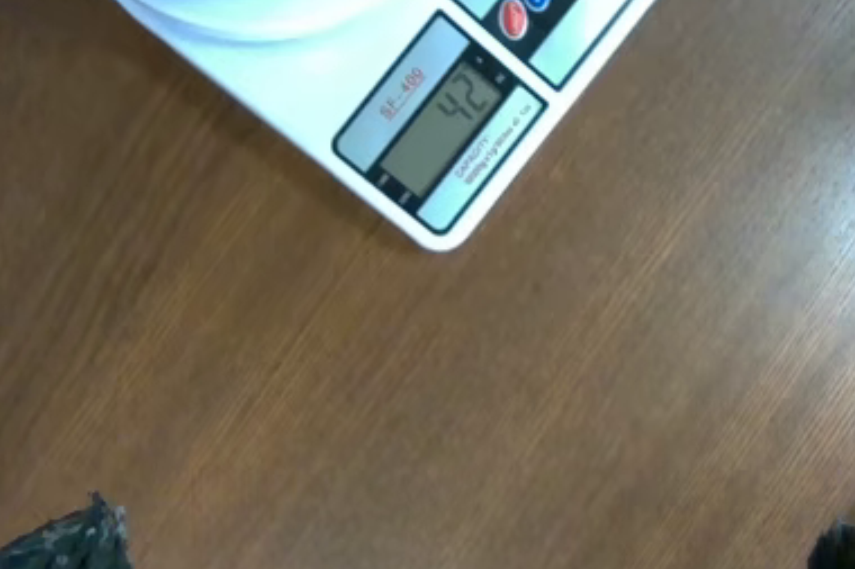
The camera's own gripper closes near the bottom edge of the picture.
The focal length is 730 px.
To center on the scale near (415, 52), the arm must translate left.
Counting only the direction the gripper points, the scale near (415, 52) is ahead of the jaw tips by 9in.
